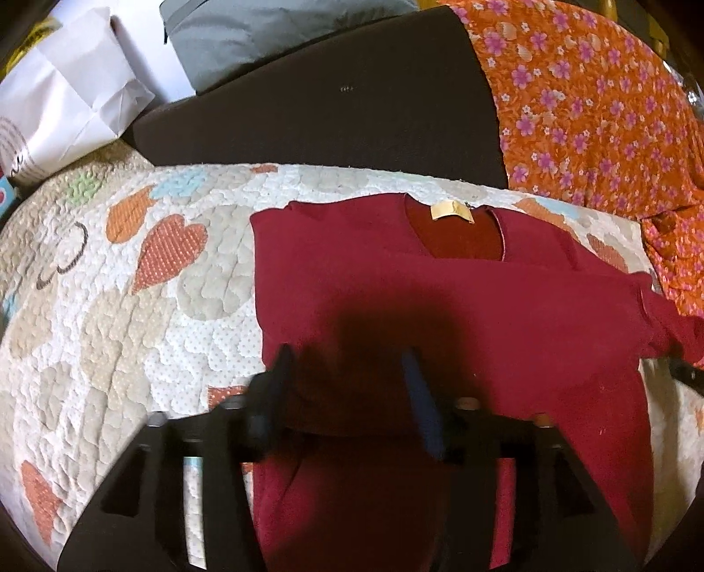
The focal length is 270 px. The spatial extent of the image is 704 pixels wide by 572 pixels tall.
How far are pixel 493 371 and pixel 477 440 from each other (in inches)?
4.04

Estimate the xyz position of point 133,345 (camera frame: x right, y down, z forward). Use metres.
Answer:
(-0.178, 0.048, 0.170)

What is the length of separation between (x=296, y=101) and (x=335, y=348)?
32.8cm

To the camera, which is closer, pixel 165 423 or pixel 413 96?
pixel 165 423

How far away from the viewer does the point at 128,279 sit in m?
0.202

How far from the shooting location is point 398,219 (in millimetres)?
241

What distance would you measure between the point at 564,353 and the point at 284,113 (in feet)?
1.352

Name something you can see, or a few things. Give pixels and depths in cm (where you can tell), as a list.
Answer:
- orange flowered cloth [593,101]
- grey pillow [273,31]
- tan label [450,210]: 24.9 cm
- white paper bag [74,92]
- dark brown cushion [330,105]: 30.1 cm
- dark red shirt [505,308]: 17.0 cm

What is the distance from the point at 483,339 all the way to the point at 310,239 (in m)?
0.138

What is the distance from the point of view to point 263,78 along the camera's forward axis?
27.8 centimetres

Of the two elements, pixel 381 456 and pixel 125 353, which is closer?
pixel 381 456

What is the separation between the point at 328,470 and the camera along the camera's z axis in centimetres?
12.4

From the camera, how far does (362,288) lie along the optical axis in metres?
0.170

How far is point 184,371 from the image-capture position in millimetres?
167

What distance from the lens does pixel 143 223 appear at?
0.801ft

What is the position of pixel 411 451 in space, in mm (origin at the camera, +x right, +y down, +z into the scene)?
(35, 91, 128)

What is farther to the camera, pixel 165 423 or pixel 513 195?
pixel 513 195

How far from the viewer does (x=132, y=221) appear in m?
0.244
